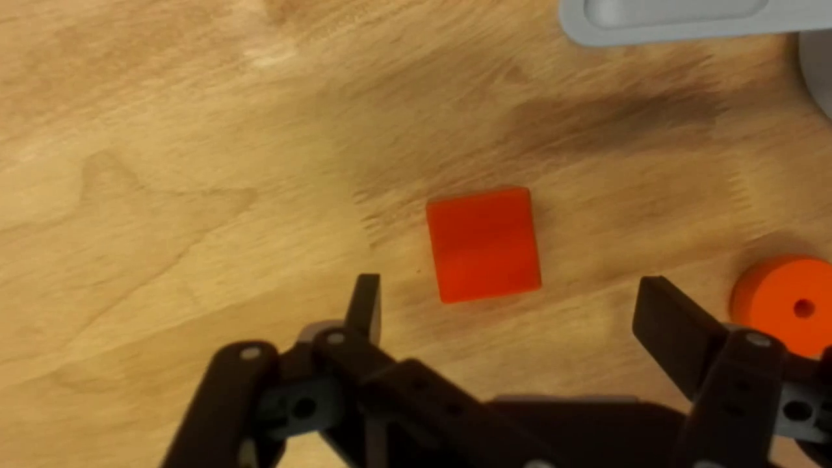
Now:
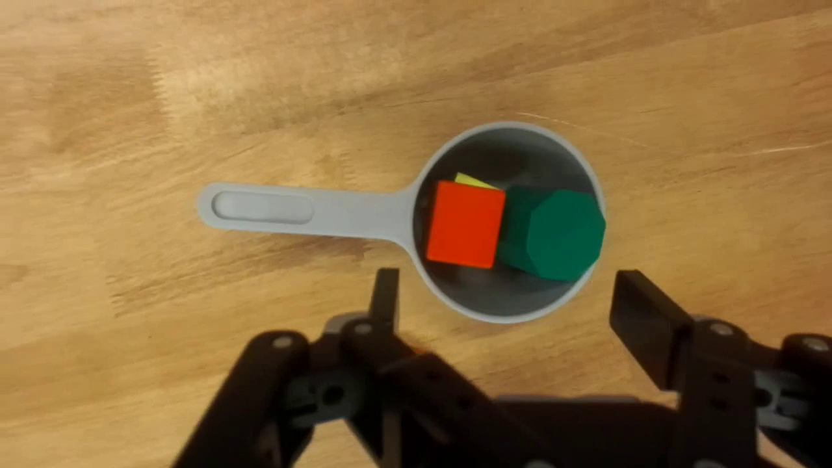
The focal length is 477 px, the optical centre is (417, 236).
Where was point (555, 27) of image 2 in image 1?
out of view
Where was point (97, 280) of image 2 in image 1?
[344, 199]
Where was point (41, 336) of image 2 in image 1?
[282, 281]
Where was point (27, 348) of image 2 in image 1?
[267, 298]
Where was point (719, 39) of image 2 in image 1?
out of view
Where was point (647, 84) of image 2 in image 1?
out of view
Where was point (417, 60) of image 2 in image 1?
out of view
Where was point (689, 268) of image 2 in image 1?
out of view
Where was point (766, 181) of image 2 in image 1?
out of view
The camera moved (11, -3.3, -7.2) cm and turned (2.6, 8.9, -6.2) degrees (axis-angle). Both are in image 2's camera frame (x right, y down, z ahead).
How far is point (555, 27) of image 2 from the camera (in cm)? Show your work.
In image 1: out of view, so can't triangulate
Estimated depth ≈ 25.7 cm
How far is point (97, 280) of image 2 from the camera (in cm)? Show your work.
In image 1: (344, 199)
Lens distortion: small
Without the rotation = (344, 199) rotated by (-2.6, -8.9, 6.2) degrees = (270, 208)
Parallax in x = 270 - 97 = 173 px
Pixels from centre = 270 - 417 = -147 px
Depth = (focal length × move right - pixels from centre × move ahead) / parallax = (477 × 11 - (-147) × (-7.2)) / 173 = (5247 - 1058.4) / 173 = 4188.6 / 173 = 24.2 cm
